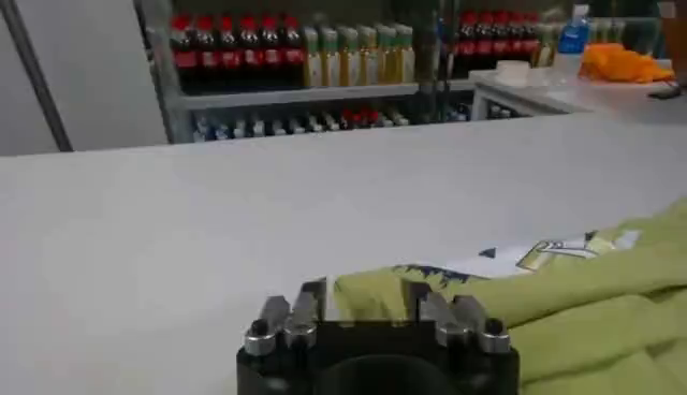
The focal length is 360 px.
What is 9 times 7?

9 times 7 is 63.

I want the one farther from the camera, the point at 23,25 or the T-shirt at 601,310.

The point at 23,25 is the farther one.

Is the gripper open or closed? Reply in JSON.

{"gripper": "open"}

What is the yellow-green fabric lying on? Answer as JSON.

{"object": "yellow-green fabric", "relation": "on", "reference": "white table"}

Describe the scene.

A gripper is over a white table with a crumpled yellow-green cloth item, which has a printed design, on the right. Behind the table are shelves stocked with rows of bottled drinks. An orange item and a bottle with a blue label sit on another white surface at the upper right.

